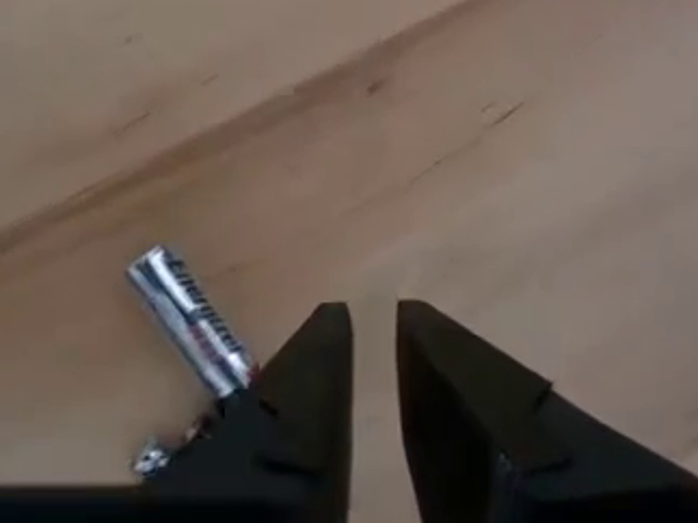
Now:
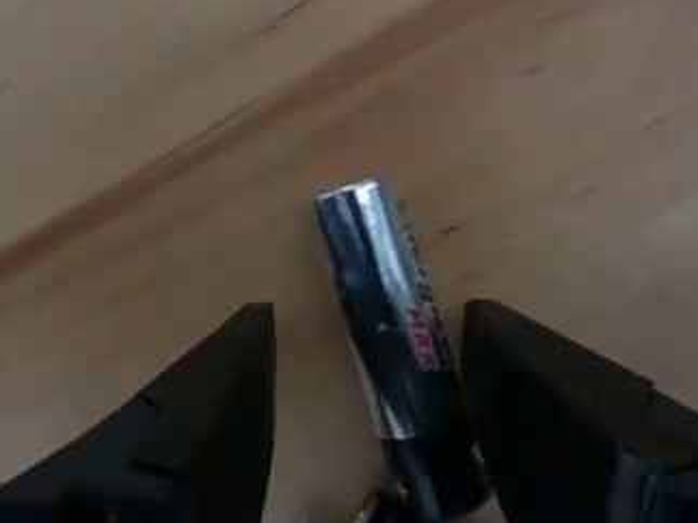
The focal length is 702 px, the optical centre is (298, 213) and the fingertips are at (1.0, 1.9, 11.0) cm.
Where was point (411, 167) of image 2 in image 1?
[201, 232]
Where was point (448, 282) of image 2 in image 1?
[229, 303]
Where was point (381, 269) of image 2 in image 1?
[175, 299]
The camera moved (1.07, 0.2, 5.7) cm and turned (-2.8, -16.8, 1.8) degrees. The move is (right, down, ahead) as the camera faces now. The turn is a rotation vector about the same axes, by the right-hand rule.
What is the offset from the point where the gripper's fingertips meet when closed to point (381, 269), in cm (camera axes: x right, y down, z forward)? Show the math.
Same point in image 1: (175, 299)
Lens distortion: small
Corrected for the turn = (175, 299) rotated by (2.8, 16.8, -1.8) degrees = (385, 264)
Parallax in y = 264 - 269 = -5 px, too small to triangulate
Estimated depth ~ 9.9 cm
Right of the camera = (x - centre x) * depth / focal length = (381 - 298) * 9.9 / 702 = 1.2 cm
Down from the camera = (y - centre y) * depth / focal length = (269 - 213) * 9.9 / 702 = 0.8 cm
Offset = (right, down, depth) - fingertips = (1.2, 0.8, 9.9) - (1.0, 1.9, 11.0) = (0.2, -1.1, -1.1) cm
Would the fingertips close on that exact spot? maybe
